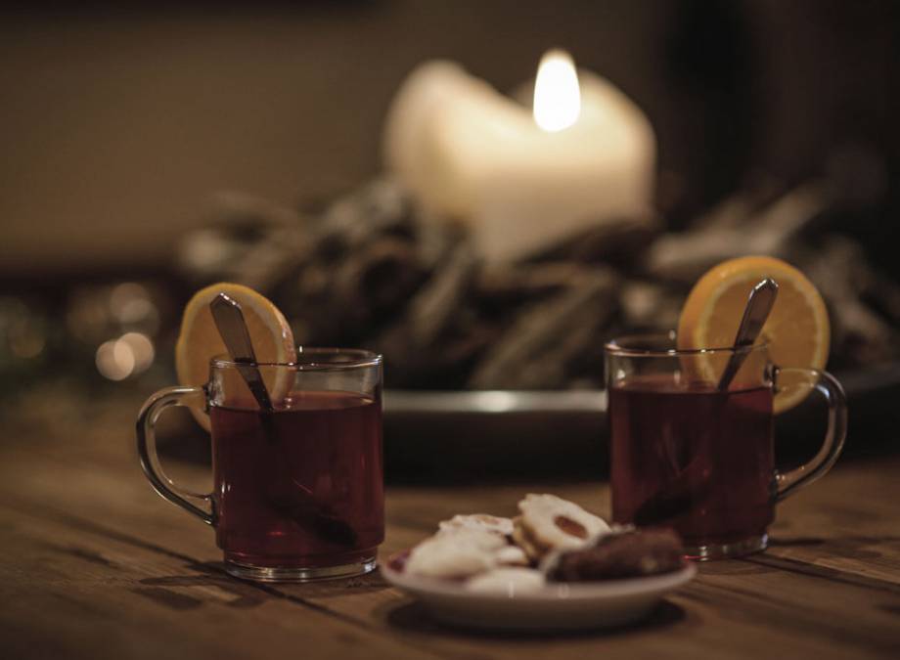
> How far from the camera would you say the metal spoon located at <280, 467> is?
The depth is 88.5 cm.
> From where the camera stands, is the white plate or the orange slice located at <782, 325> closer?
That would be the white plate.
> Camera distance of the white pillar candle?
It's about 122.7 cm away.
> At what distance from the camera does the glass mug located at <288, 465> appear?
It's roughly 88.5 cm from the lens.
